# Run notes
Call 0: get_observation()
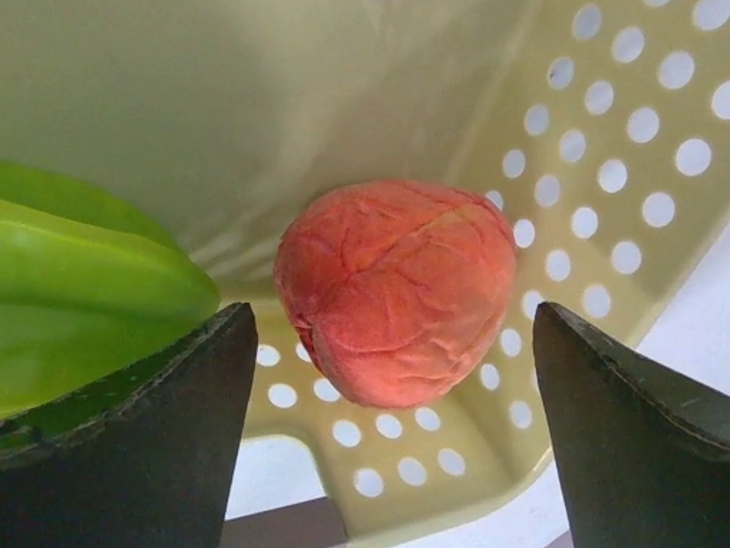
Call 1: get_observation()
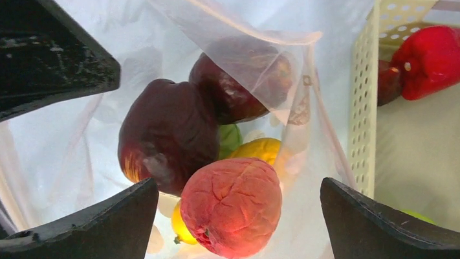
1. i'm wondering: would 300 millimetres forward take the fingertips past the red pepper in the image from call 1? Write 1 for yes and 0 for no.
1
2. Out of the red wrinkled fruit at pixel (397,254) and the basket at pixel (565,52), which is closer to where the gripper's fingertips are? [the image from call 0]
the red wrinkled fruit
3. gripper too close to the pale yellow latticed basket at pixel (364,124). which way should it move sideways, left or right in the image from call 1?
left
